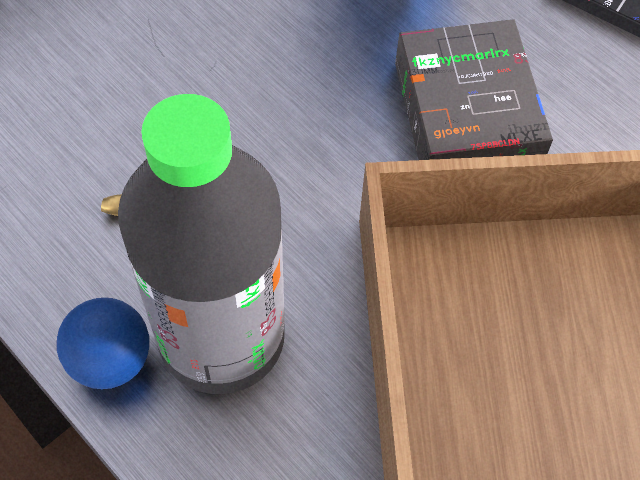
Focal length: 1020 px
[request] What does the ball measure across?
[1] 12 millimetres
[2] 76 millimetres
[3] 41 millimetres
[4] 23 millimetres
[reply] 3
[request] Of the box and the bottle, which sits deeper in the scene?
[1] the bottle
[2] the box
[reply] 2
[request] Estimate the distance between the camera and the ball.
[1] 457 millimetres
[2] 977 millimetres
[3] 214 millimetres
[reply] 1
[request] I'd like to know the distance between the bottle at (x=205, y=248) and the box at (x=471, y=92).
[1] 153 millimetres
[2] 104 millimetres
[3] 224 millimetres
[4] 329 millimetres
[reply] 3
